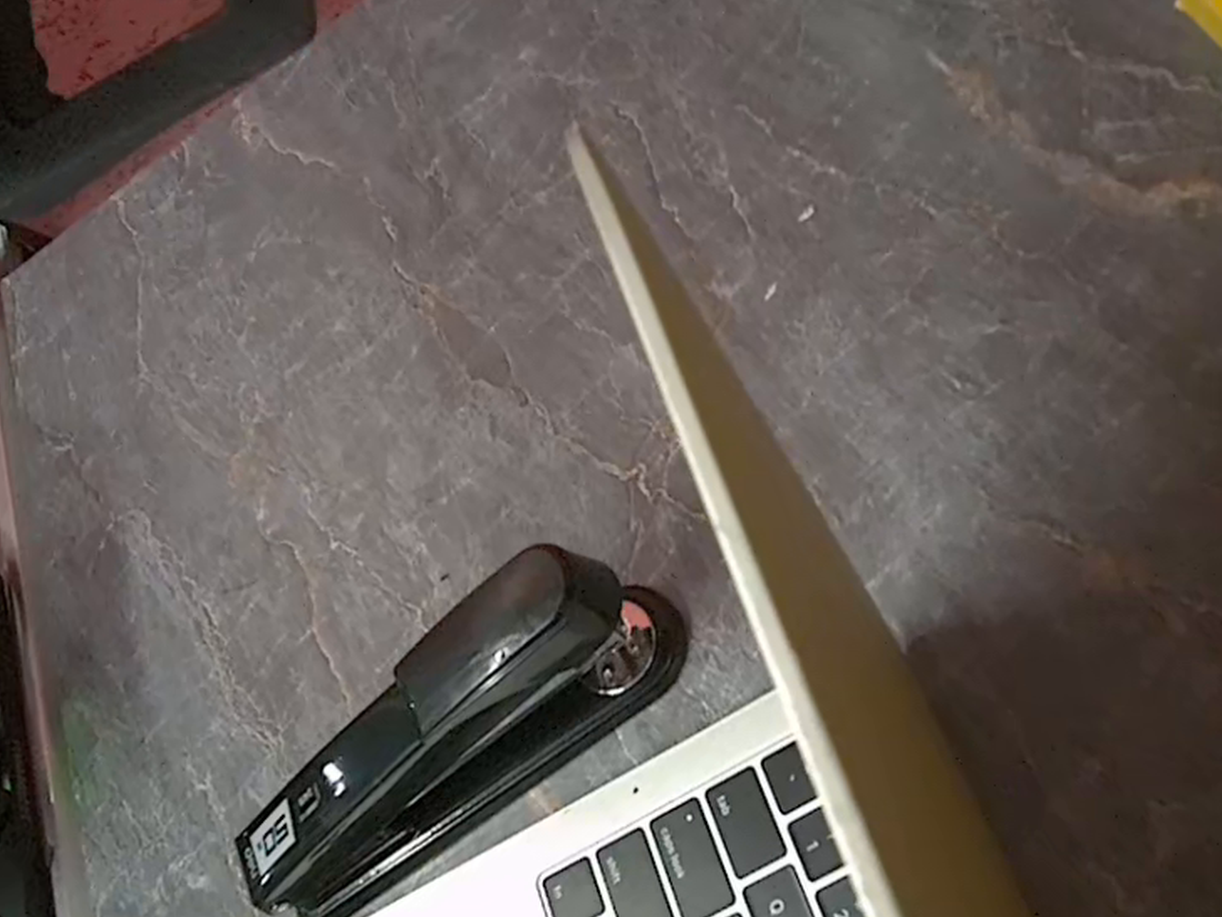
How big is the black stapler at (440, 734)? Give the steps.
Actual span ≈ 15.0 cm
Edge pixels: (245, 881), (638, 587)
Apparent span = √((638 - 245)² + (881 - 587)²) = 491 px
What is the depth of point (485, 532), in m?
0.399
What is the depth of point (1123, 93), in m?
0.357
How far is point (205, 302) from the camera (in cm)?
49.6
